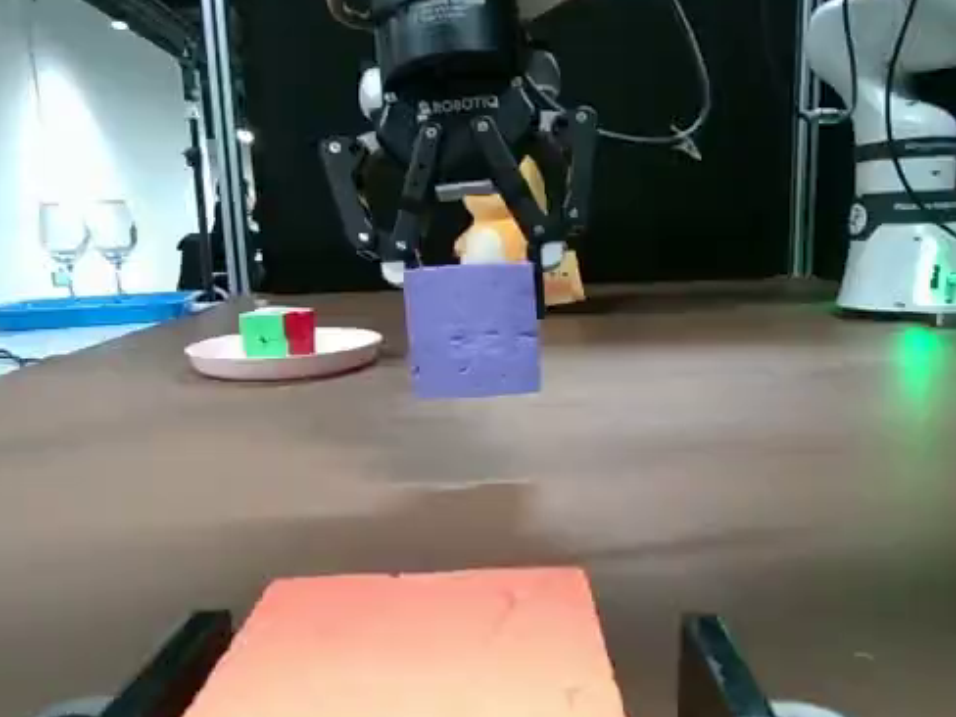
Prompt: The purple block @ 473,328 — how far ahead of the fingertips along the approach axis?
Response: about 17.0 centimeters

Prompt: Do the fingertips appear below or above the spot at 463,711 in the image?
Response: above

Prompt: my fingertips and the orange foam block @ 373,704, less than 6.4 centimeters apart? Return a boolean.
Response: true

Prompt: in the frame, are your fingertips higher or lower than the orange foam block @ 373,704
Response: higher

